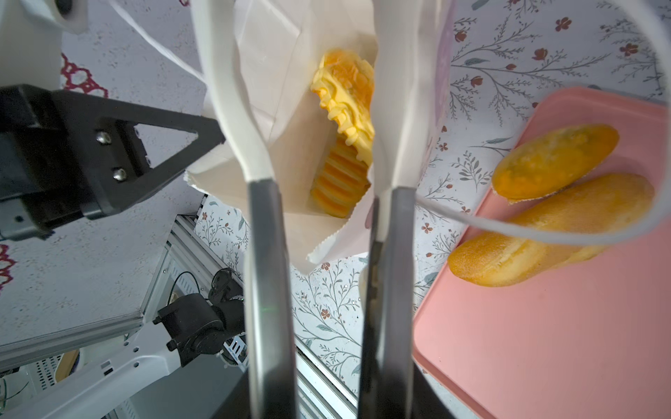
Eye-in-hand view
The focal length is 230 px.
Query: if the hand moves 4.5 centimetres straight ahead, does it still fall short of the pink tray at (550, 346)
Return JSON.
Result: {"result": true}
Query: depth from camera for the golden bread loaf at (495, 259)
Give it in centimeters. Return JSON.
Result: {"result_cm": 26.4}
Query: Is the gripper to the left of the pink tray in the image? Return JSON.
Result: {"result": true}
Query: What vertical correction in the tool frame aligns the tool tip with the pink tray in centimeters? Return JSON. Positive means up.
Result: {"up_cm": -17.2}
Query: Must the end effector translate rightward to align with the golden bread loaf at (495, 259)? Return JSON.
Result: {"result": true}
